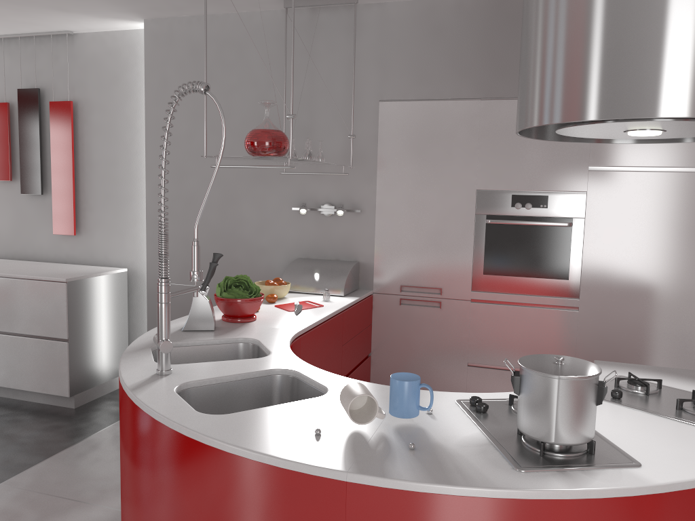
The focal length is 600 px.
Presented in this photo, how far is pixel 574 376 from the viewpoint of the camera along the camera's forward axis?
4.40ft

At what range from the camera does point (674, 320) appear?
325 cm

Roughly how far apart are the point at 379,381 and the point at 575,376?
2.52m

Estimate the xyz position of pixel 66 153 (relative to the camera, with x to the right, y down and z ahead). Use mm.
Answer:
(-2107, -803, 4520)

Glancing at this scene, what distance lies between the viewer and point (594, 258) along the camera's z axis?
3.34 m

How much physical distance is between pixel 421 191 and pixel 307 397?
1938 millimetres

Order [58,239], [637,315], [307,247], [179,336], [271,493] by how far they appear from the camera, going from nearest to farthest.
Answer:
[271,493]
[179,336]
[637,315]
[307,247]
[58,239]

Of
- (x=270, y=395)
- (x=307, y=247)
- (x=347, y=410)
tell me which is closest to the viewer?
(x=347, y=410)

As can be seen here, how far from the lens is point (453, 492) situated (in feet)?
4.09

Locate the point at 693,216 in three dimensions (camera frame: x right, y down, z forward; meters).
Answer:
(1.82, -0.23, 3.17)

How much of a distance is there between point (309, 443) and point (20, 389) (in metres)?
3.41

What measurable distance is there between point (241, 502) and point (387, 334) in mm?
2385

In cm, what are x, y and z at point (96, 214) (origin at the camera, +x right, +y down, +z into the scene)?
(-190, -35, 456)

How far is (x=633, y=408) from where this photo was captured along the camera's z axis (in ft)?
5.67

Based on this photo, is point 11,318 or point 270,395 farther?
point 11,318

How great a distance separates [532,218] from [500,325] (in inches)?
25.6

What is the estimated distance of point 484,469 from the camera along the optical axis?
1.33 meters

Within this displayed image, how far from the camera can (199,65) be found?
13.0 ft

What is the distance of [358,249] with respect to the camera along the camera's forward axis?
3.74m

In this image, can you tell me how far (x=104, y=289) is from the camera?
4.22 metres

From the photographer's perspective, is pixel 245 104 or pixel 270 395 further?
pixel 245 104

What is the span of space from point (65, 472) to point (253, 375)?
5.77 feet

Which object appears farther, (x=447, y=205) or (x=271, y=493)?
(x=447, y=205)
